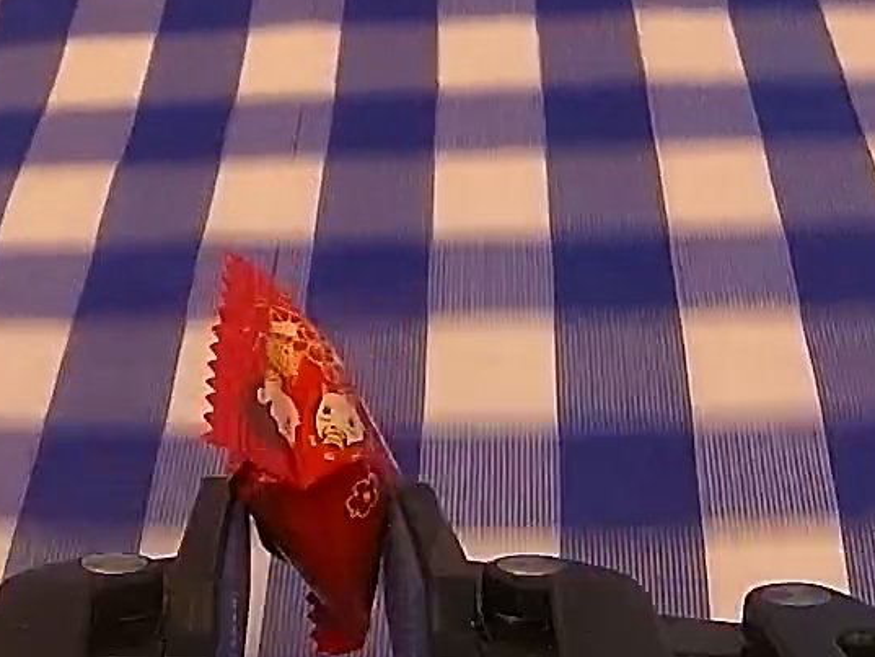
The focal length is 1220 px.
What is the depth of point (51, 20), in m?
0.37
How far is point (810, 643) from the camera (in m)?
0.08
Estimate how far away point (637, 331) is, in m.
0.26
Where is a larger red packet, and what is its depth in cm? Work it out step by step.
Location: (303, 449)
Edges: (221, 295), (372, 591)
Size in the image = √((372 - 221)² + (591 - 295)²) = 332 px
Physical size ≈ 3.9 cm
Depth = focal length × physical size / size in the image = 1220 × 3.9 / 332 = 14.3 cm
